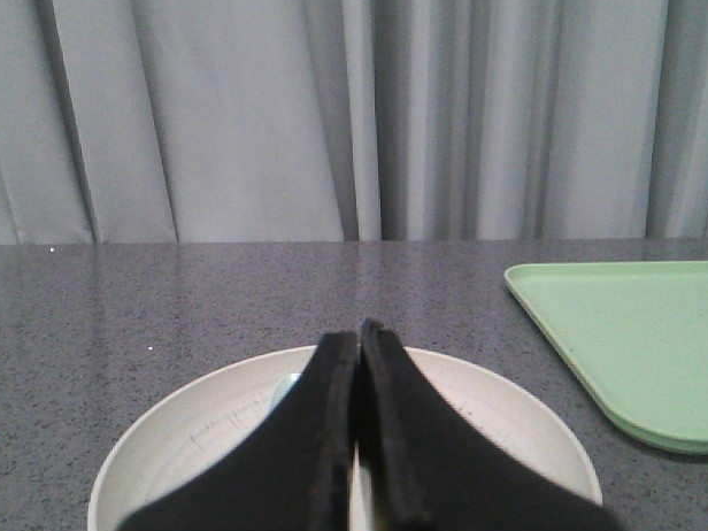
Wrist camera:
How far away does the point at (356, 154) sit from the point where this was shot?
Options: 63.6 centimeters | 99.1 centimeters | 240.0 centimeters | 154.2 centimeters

63.6 centimeters

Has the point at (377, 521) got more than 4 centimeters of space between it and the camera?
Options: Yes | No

Yes

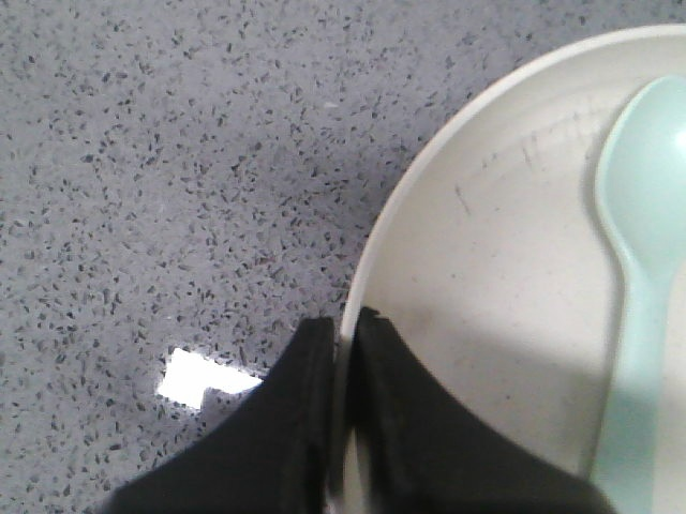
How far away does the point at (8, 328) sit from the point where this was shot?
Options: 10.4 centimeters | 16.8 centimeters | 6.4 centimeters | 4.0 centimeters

16.8 centimeters

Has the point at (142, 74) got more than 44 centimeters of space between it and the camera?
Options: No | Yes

No

